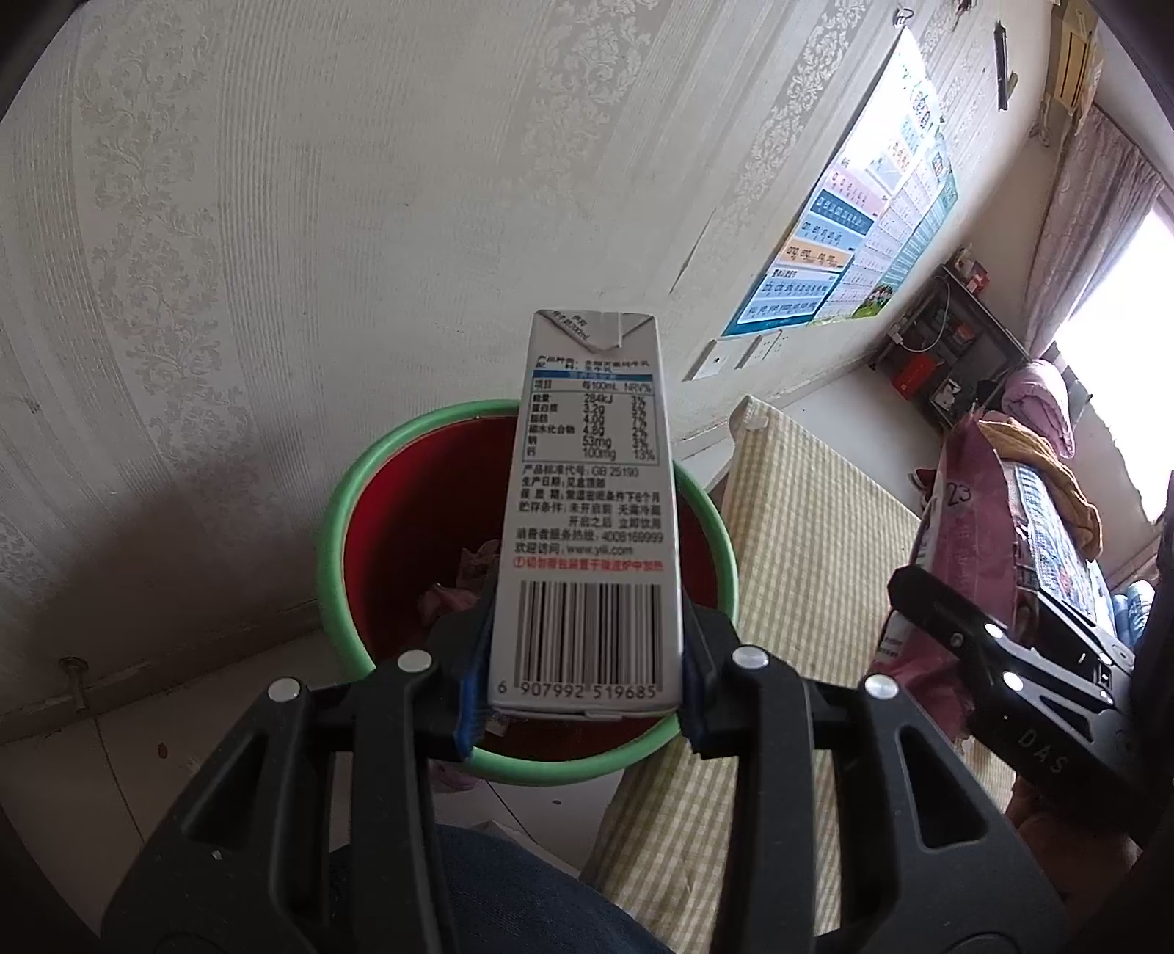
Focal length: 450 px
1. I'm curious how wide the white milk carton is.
3.8 centimeters
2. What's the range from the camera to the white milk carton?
9.7 centimeters
